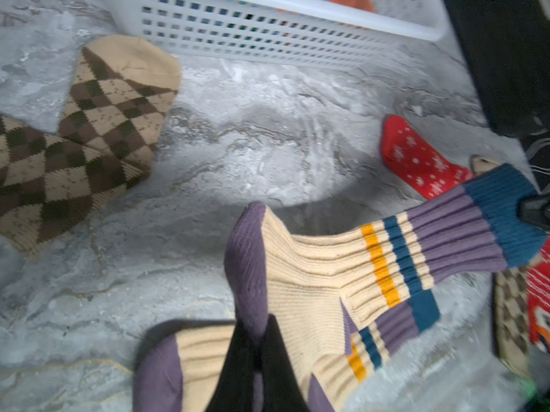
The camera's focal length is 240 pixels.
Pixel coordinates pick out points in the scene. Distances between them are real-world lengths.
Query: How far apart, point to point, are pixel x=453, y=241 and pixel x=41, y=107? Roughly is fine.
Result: 35 centimeters
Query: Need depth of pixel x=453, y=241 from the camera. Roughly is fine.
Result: 22 centimeters
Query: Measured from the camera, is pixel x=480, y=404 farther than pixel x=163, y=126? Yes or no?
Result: yes
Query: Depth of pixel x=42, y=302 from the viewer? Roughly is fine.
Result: 16 centimeters
